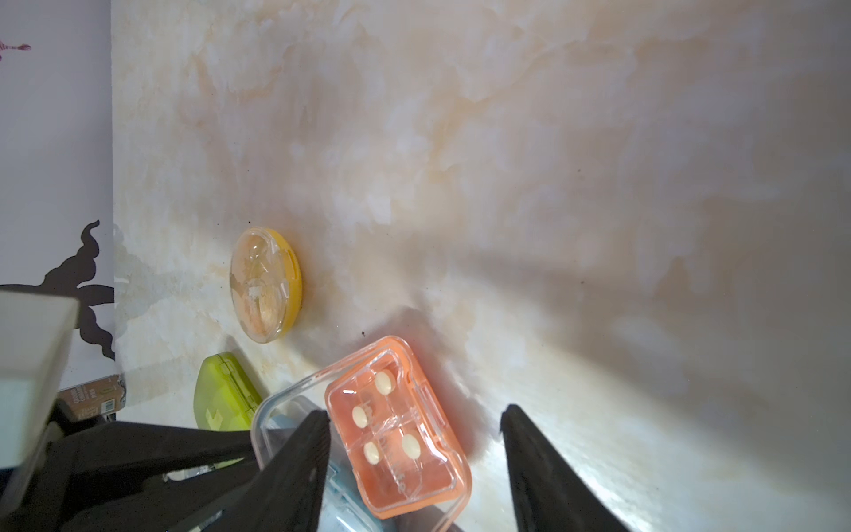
1. Does the square orange pillbox appear on the right-hand side relative to the gripper?
No
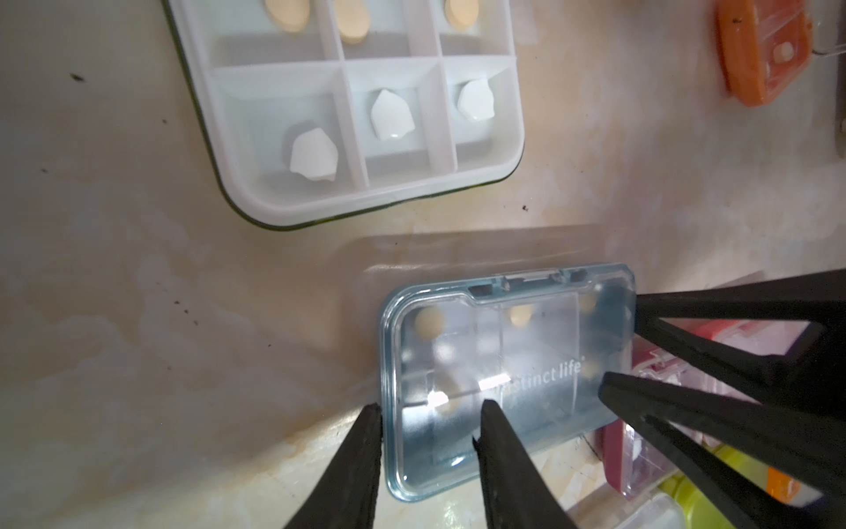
2. Does the white tray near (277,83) appear on the right-hand side relative to the gripper?
No
